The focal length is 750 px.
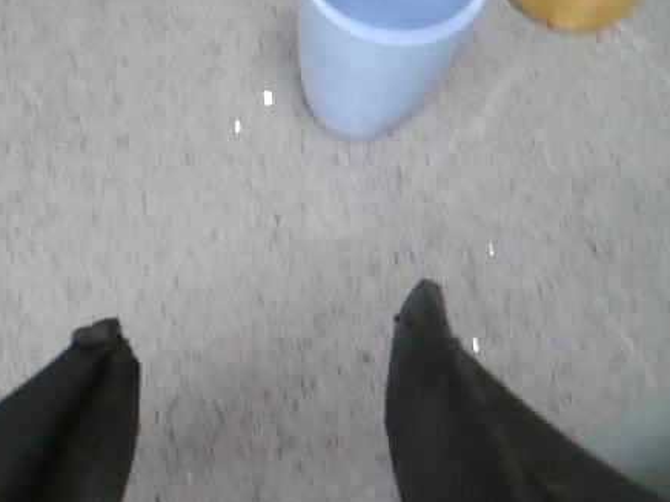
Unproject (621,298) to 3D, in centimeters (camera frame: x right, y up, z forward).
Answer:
(13.7, -2.2, 37.9)

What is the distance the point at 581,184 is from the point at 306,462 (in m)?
0.200

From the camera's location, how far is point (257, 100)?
1.311 feet

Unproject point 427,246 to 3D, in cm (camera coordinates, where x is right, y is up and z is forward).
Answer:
(4.6, 0.2, 37.8)

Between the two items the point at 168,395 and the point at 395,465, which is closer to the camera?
the point at 395,465

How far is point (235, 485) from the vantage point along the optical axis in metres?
0.326

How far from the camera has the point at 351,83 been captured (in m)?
0.333

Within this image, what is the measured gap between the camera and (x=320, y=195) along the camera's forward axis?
1.254ft

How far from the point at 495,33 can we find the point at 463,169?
9.3cm

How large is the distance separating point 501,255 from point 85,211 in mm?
207

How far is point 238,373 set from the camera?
1.129ft

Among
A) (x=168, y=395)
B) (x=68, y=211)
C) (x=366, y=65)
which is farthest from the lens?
(x=68, y=211)

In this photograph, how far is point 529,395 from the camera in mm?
356

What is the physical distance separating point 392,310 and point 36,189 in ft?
0.609

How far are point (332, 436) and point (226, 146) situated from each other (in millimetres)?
154

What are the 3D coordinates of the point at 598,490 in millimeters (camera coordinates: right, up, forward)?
(26, -24, 79)

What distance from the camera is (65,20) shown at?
1.330 feet

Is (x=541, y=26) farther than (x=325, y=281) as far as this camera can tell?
Yes

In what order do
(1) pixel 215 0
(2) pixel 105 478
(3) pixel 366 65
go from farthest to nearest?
(1) pixel 215 0 > (3) pixel 366 65 > (2) pixel 105 478

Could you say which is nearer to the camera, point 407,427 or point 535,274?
point 407,427

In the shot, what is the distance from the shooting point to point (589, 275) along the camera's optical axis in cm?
38.2

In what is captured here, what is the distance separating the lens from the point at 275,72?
0.407 meters
